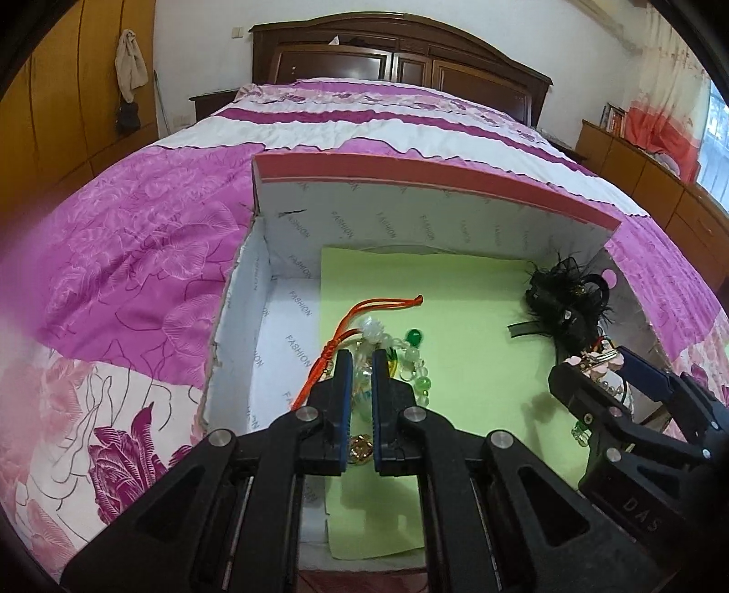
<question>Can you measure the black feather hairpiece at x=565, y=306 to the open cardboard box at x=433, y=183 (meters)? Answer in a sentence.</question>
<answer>The distance from the black feather hairpiece at x=565, y=306 to the open cardboard box at x=433, y=183 is 0.119 meters.</answer>
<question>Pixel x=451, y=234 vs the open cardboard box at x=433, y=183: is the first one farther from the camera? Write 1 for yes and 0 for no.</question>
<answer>1</answer>
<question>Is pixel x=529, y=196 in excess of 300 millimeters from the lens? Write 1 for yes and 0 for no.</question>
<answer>0</answer>
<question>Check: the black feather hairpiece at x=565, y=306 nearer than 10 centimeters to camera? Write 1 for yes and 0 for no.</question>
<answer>0</answer>
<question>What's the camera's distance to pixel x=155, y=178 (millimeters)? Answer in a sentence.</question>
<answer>Seen from the camera, pixel x=155, y=178 lies at a depth of 291 millimeters.</answer>
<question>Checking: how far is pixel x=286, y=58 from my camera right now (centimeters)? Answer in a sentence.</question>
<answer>The distance from the camera to pixel x=286, y=58 is 123.1 centimeters.</answer>
